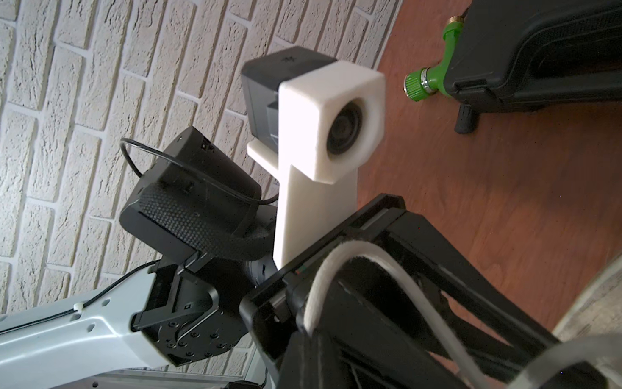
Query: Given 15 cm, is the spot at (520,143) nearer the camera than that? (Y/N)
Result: N
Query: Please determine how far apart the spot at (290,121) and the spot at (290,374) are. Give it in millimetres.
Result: Just about 69 mm.
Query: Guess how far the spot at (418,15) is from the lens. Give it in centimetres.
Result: Depth: 47.4 cm.
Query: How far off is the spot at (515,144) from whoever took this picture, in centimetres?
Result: Estimated at 26.4 cm.
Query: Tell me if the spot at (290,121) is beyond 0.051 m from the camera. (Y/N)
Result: Y
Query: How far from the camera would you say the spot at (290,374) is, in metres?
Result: It's roughly 0.073 m from the lens.
